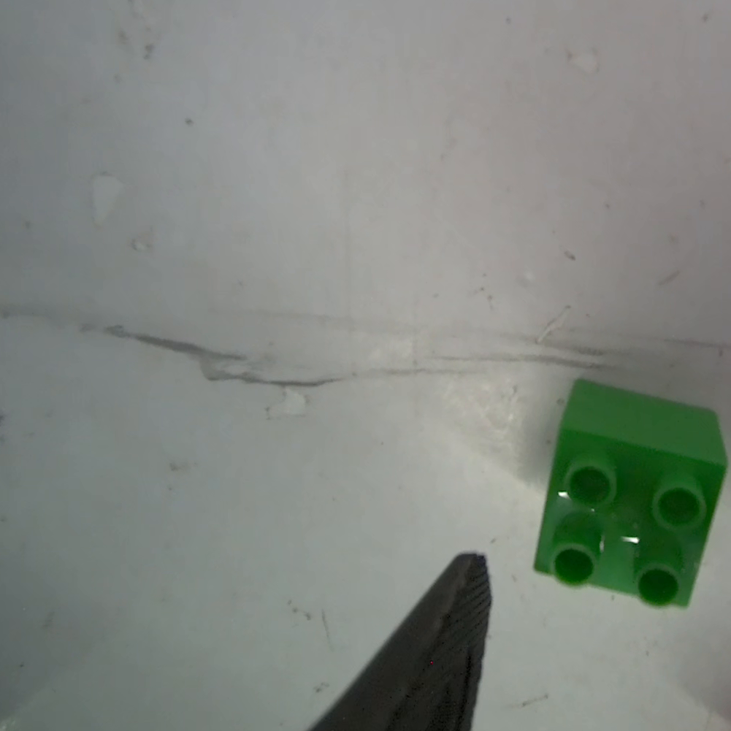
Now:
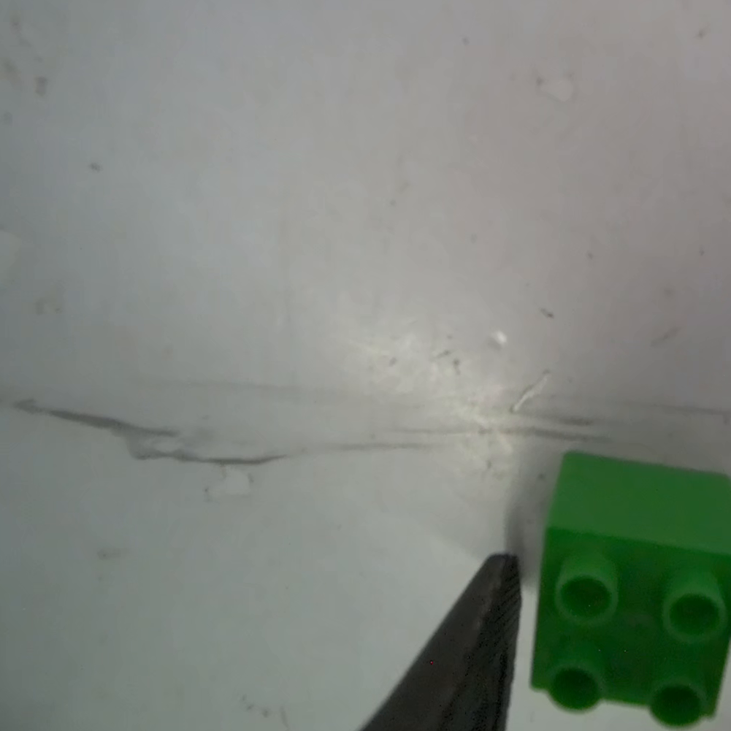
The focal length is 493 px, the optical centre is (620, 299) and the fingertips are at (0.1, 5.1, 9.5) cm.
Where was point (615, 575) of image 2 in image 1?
[615, 471]
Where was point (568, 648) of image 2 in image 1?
[569, 531]
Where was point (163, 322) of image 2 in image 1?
[239, 258]
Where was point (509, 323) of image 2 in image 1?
[536, 264]
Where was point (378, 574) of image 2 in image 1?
[413, 487]
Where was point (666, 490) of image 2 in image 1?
[667, 408]
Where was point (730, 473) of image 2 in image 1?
[715, 406]
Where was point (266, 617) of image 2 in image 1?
[313, 526]
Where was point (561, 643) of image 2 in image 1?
[564, 526]
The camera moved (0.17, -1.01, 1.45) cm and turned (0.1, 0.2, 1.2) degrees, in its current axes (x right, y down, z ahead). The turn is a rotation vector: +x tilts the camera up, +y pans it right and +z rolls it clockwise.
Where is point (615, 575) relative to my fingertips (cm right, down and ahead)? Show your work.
Same point in image 1: (615, 471)
Lens distortion: small
With the camera's turn undone = (615, 471) rotated by (-0.1, -0.2, -1.2) degrees = (617, 472)
Disparity in y = 472 − 575 = -103 px
Pixels from centre = 472 − 299 = 173 px
Depth = (focal length × move down − pixels from centre × move ahead) ÷ disparity = (493 × (-1.01) − 173 × 1.45) ÷ (-103) = (-497.93 − 250.85) ÷ (-103) = -748.78 ÷ (-103) = 7.3 cm
Right of the camera ≈ -0.1 cm
Down from the camera ≈ 3.8 cm
From the fingertips = (right, down, depth) − fingertips = (-0.1, 3.8, 7.3) − (0.1, 5.1, 9.5) = (-0.2, -1.3, -2.2) cm
Between the fingers? no
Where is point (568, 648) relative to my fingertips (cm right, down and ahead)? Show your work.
Same point in image 1: (569, 531)
Lens distortion: small
With the camera's turn undone = (569, 531) rotated by (-0.1, -0.2, -1.2) degrees = (572, 533)
Disparity in y = 533 − 648 = -115 px
Pixels from centre = 533 − 299 = 234 px
Depth = (focal length × move down − pixels from centre × move ahead) ÷ disparity = (493 × (-1.01) − 234 × 1.45) ÷ (-115) = (-497.93 − 339.3) ÷ (-115) = -837.23 ÷ (-115) = 7.3 cm
Right of the camera ≈ -0.8 cm
Down from the camera ≈ 4.8 cm
From the fingertips = (right, down, depth) − fingertips = (-0.8, 4.8, 7.3) − (0.1, 5.1, 9.5) = (-0.9, -0.3, -2.2) cm
Between the fingers? maybe
